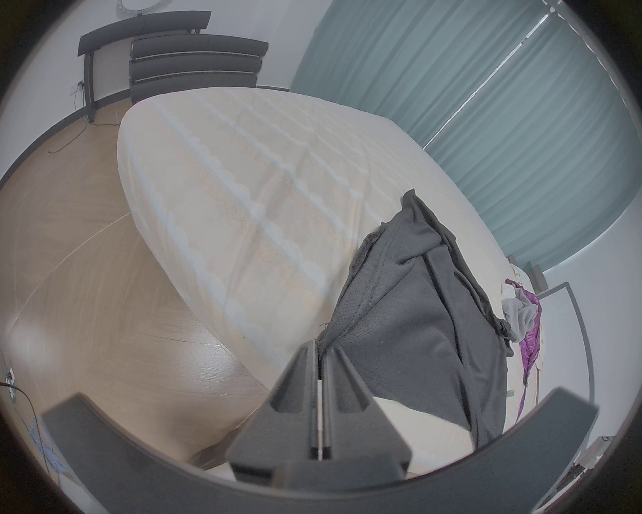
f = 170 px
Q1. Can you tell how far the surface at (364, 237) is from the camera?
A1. around 0.216 meters

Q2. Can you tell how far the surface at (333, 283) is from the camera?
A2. around 0.166 meters

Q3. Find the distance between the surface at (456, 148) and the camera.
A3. around 1.041 meters

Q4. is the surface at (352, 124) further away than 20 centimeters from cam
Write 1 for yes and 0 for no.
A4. 1

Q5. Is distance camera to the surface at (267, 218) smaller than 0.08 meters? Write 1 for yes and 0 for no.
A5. 0

